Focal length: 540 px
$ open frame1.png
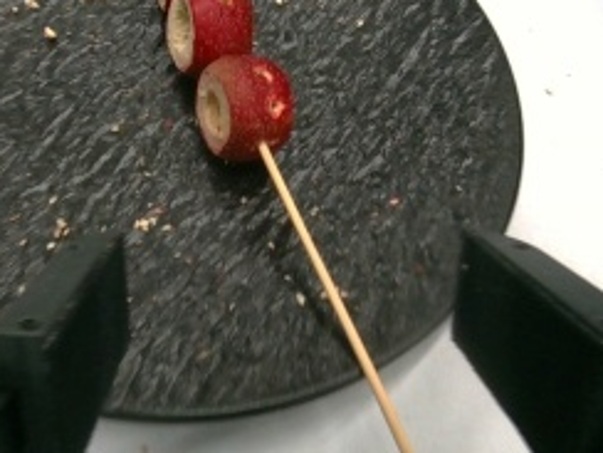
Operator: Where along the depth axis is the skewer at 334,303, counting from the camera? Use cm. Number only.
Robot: 13.3
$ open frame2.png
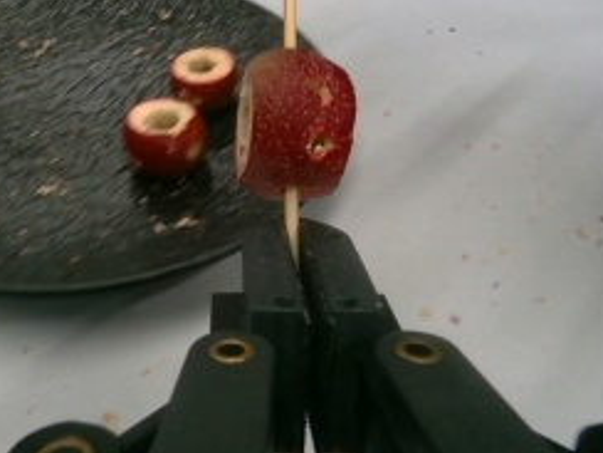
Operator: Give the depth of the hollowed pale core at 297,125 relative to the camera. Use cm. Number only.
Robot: 8.5
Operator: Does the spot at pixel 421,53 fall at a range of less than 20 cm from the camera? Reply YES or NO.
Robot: NO
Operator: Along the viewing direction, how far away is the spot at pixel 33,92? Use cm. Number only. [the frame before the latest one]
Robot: 16.1
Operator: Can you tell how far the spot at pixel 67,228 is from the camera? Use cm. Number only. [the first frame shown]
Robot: 14.2
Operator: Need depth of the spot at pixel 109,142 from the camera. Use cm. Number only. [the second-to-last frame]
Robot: 15.9
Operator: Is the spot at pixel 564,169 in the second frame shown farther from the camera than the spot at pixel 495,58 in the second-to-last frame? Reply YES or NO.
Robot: YES
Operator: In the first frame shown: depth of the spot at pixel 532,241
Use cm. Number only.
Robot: 18.4
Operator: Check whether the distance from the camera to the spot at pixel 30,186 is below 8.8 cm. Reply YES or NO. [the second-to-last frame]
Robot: NO
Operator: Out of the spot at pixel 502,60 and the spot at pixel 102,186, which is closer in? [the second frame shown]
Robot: spot at pixel 102,186
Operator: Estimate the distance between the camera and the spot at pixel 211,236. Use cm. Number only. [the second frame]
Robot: 17.0
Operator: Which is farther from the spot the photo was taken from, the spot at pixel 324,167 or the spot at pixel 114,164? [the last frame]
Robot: spot at pixel 114,164
